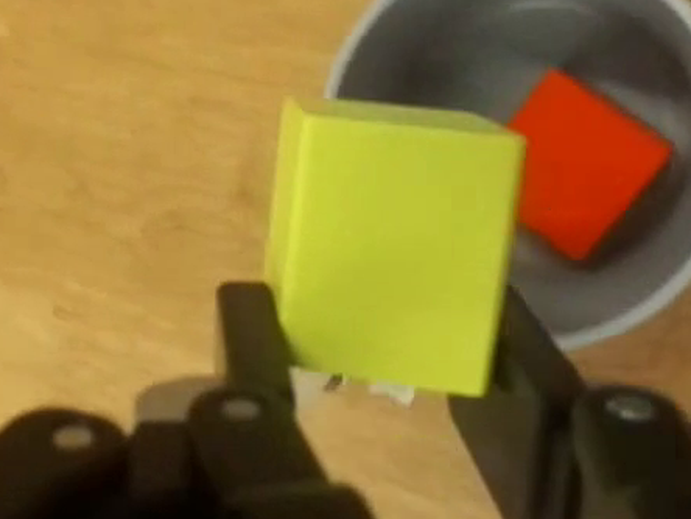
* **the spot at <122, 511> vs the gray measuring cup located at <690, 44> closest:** The spot at <122, 511>
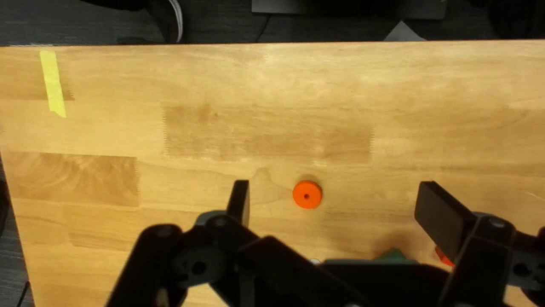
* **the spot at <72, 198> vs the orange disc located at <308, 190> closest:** The orange disc located at <308, 190>
